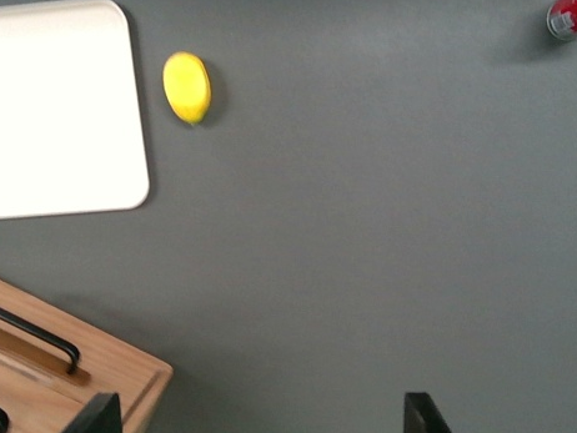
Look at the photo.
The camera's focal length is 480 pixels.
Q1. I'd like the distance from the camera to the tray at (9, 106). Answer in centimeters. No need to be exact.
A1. 65 cm.

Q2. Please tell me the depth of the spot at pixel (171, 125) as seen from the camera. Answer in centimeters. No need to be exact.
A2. 65 cm.

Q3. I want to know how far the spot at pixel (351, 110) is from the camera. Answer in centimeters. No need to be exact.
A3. 63 cm.

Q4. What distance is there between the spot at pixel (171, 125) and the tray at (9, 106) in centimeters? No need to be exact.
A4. 22 cm.

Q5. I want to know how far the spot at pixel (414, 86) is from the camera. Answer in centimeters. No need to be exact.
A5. 63 cm.

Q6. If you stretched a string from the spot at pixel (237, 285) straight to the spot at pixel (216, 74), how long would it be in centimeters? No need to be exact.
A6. 29 cm.

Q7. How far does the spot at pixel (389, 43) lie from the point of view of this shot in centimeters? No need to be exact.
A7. 62 cm.

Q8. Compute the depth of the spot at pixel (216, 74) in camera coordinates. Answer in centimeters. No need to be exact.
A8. 64 cm.

